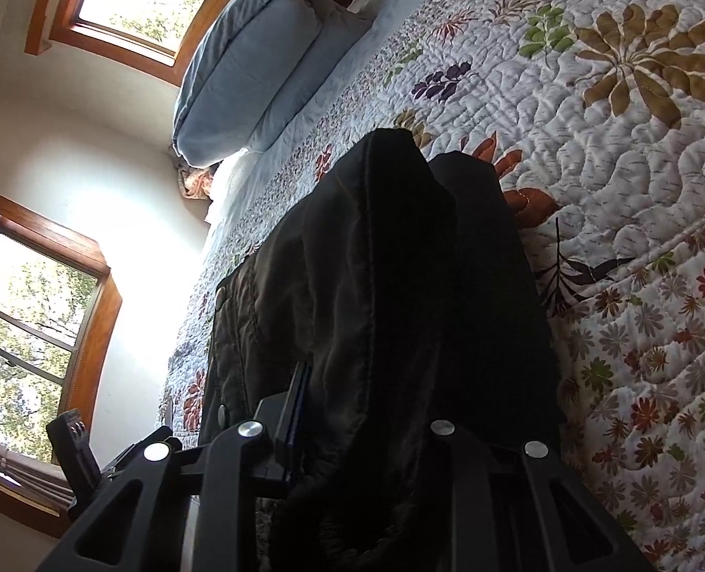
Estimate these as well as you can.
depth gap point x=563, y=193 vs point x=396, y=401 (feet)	0.2
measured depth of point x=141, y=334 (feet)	4.7
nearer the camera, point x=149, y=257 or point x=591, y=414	point x=591, y=414
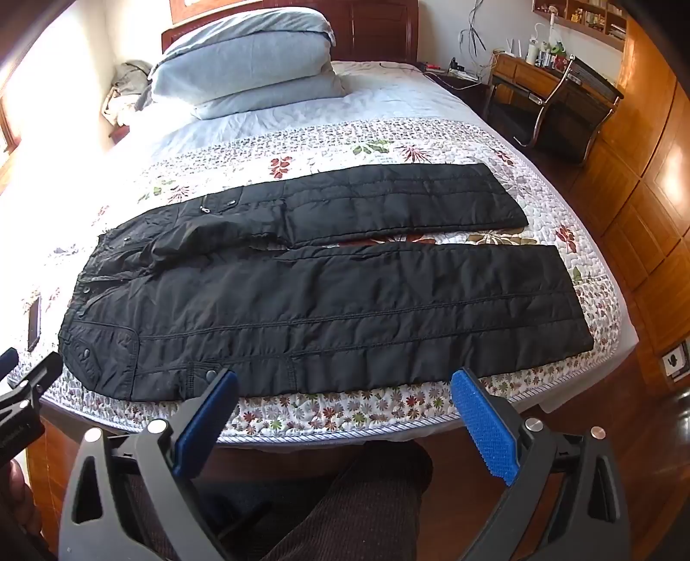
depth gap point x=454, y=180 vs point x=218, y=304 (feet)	0.4
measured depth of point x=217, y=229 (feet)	1.3
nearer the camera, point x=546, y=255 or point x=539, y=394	point x=539, y=394
